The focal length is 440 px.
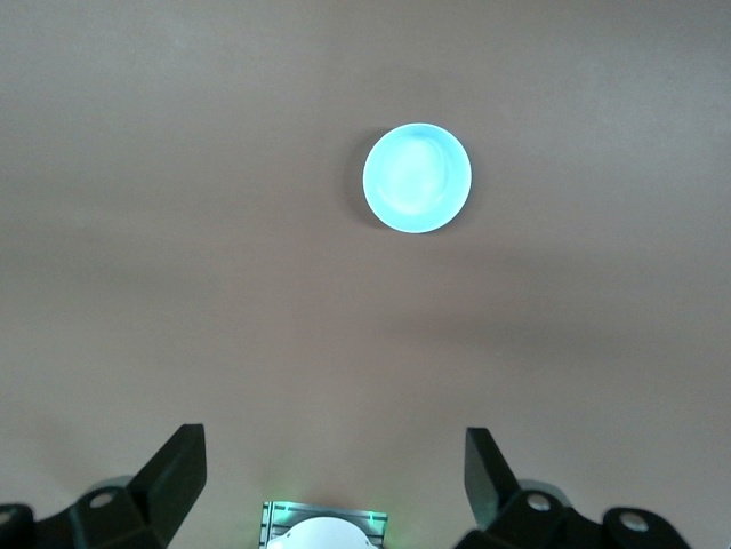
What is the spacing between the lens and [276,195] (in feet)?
1.739

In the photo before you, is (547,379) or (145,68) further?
(547,379)

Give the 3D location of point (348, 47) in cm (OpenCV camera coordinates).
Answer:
(-2.1, -25.2, 48.4)

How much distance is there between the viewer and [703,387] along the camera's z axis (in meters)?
0.607

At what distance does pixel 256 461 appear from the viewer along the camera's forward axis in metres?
0.638

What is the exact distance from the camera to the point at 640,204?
0.538m

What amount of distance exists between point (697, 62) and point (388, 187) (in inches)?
14.63

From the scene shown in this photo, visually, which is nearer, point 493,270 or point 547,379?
point 493,270

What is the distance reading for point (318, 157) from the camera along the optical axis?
1.701 ft

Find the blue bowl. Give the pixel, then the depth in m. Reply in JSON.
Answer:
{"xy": [417, 177], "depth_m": 0.526}

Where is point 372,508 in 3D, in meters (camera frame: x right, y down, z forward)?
(0.007, 0.350, 0.664)

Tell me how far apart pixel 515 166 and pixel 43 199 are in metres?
0.567

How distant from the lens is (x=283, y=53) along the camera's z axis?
0.484m

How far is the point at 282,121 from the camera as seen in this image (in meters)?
0.506

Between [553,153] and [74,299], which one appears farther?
[74,299]

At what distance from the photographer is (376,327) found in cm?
58.0

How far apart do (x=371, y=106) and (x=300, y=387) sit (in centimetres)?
37.1

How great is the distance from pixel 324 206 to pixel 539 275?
0.285 metres
